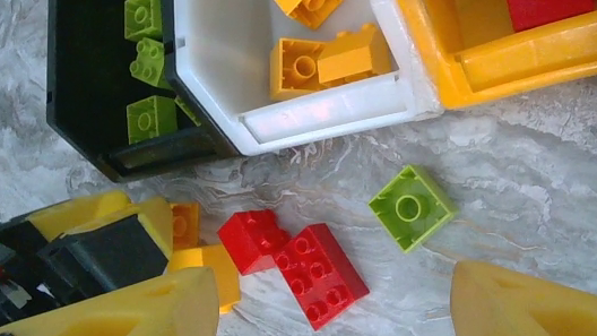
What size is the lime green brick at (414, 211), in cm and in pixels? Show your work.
Real span ≈ 3.3 cm
Edge pixels: (389, 182), (433, 232)
Span in the image = √((433 − 389)² + (232 − 182)²) = 67 px
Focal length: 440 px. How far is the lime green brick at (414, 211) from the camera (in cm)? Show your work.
Depth = focal length × real span ÷ span in the image = 440 × 3.3 ÷ 67 = 21.7 cm
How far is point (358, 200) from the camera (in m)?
0.256
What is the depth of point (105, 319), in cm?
7.1
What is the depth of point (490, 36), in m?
0.227
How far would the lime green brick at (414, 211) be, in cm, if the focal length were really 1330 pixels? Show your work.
Depth = focal length × real span ÷ span in the image = 1330 × 3.3 ÷ 67 = 65.5 cm
